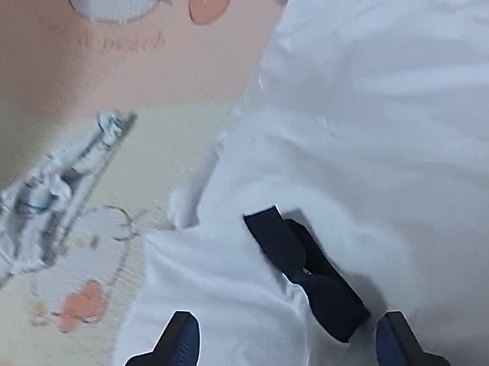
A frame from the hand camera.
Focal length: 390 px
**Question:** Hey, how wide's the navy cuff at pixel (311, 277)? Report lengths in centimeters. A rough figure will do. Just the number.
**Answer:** 2

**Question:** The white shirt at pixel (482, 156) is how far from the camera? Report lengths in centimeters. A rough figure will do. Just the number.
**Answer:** 18

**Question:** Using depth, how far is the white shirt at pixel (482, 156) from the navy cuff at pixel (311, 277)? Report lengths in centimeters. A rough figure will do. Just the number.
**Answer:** 11

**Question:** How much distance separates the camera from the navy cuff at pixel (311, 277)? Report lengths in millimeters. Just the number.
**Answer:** 168

